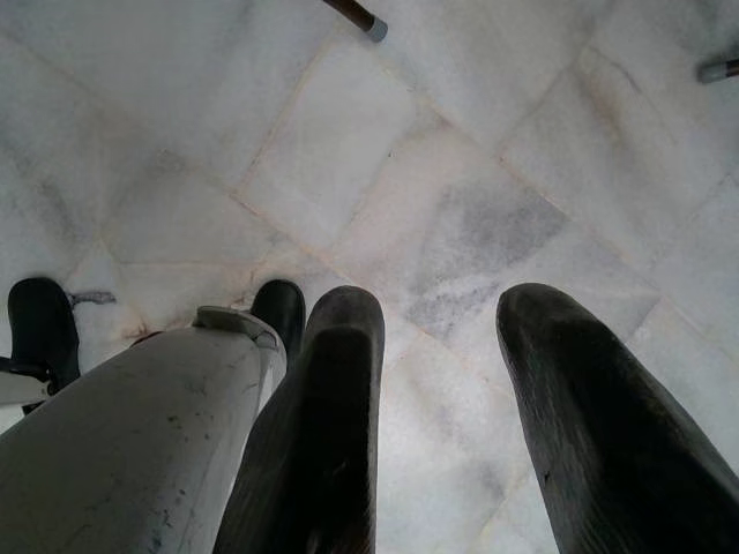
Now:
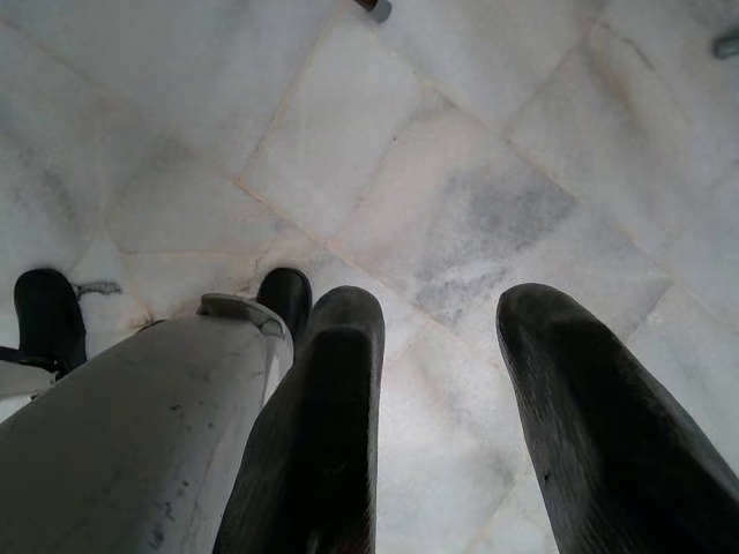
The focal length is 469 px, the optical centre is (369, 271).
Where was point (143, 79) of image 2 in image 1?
[143, 92]
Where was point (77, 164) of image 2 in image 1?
[75, 174]
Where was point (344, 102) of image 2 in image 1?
[340, 118]
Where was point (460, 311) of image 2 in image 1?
[451, 324]
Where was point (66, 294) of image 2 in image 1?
[60, 304]
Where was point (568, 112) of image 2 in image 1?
[559, 132]
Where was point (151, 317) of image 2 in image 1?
[145, 328]
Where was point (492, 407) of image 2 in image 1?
[483, 421]
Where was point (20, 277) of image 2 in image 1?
[14, 286]
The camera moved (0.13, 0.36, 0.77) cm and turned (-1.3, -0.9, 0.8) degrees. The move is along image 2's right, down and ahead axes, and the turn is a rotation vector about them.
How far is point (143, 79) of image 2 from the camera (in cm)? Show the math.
Same point in image 1: (143, 92)
Lens distortion: small
Without the rotation = (143, 92) rotated by (1.3, 0.9, -0.8) degrees = (148, 84)
Parallax in x = 148 - 143 = 5 px, too small to triangulate
Depth: about 58.0 cm
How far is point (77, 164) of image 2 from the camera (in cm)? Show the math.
Same point in image 1: (75, 174)
Lens distortion: small
Without the rotation = (75, 174) rotated by (1.3, 0.9, -0.8) degrees = (82, 168)
Parallax in x = 82 - 77 = 5 px, too small to triangulate
Depth: about 58.6 cm
